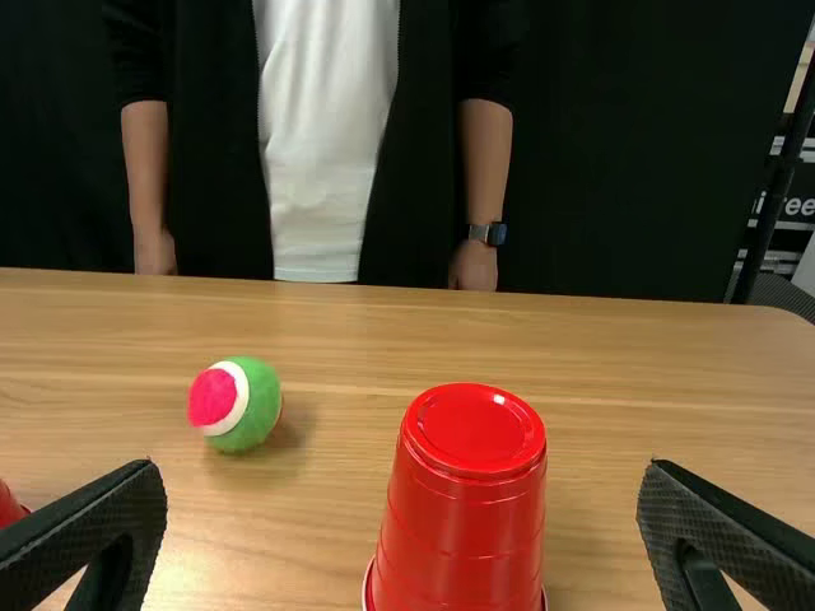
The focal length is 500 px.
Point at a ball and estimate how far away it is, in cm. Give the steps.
Pixel: (236, 400)
Opposite edges: (234, 357), (234, 451)
Apparent size = 451 - 357 = 94 px
Physical size: about 6.4 cm
Depth = focal length * physical size / apparent size = 500 * 6.4 / 94 = 34.0 cm
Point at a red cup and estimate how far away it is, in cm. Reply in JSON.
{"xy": [460, 546], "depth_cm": 18.6}
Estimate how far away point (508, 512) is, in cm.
18.4
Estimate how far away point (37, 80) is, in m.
0.730
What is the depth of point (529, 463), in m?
0.184
